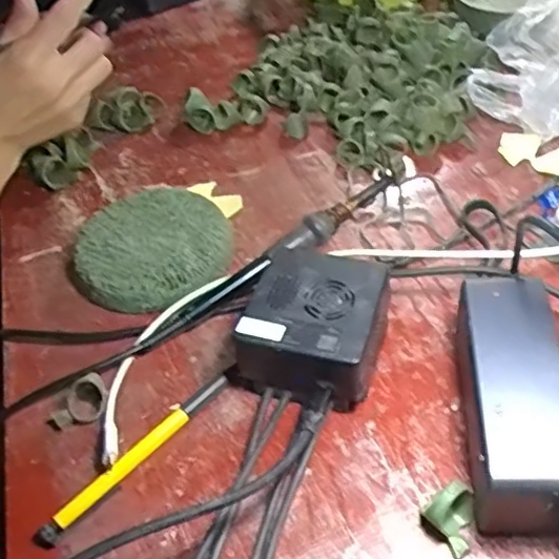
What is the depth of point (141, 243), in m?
0.456
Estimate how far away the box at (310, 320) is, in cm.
39.7
